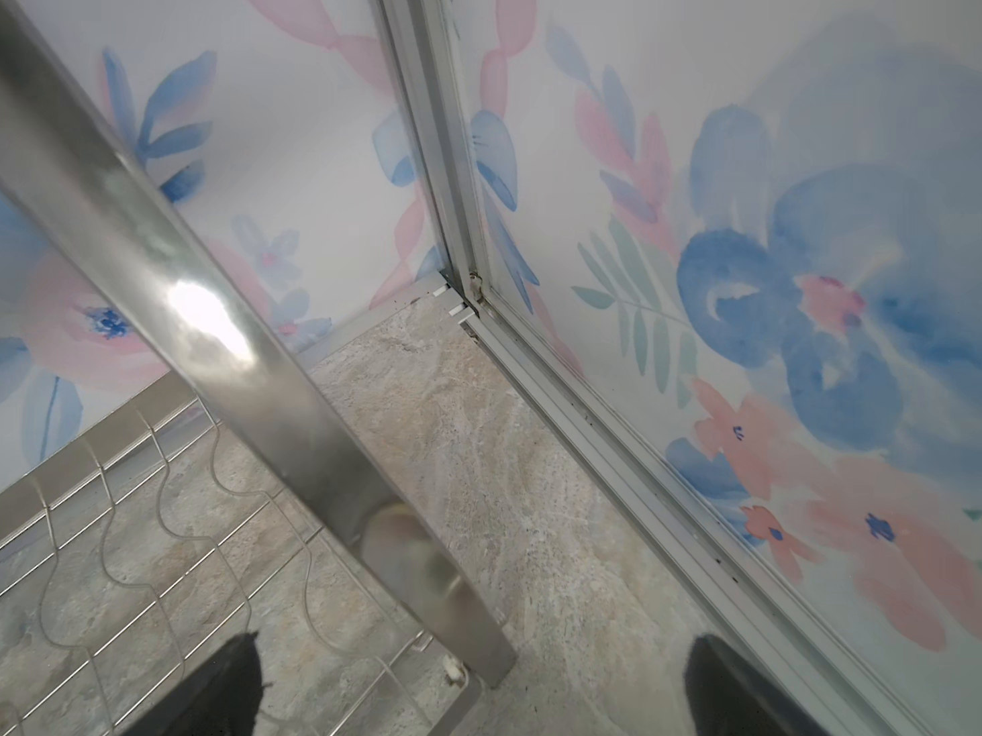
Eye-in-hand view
(1) Say how far the tool tip is from the dish rack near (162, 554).
Solution: 30.3 centimeters
